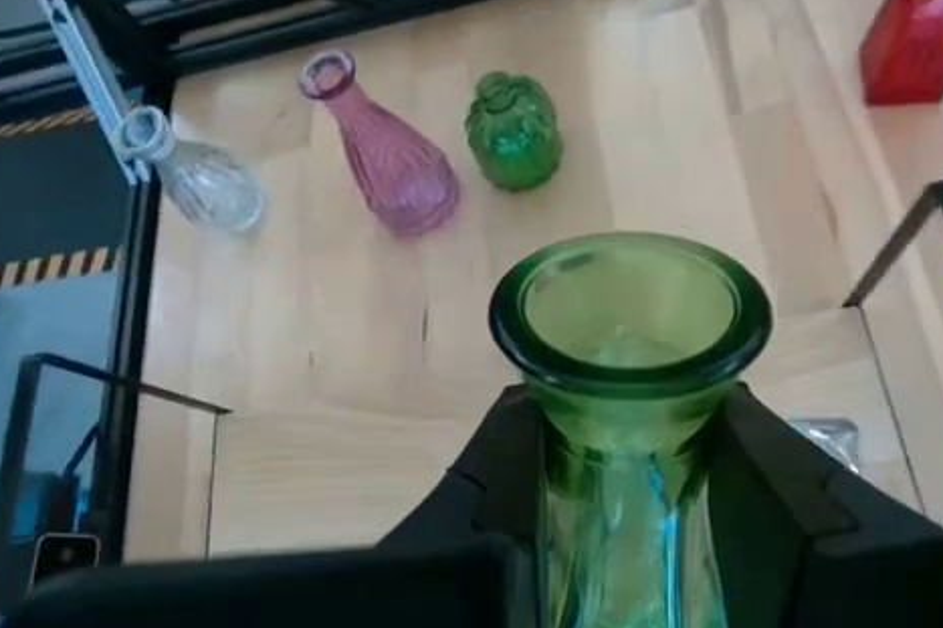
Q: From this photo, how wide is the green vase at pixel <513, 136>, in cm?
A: 6.4cm
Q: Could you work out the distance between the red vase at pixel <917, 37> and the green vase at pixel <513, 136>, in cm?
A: 26.5cm
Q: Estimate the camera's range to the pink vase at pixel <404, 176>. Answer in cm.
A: 45.0cm
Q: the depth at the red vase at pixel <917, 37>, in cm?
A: 40.9cm
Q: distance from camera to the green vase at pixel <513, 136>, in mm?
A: 450mm
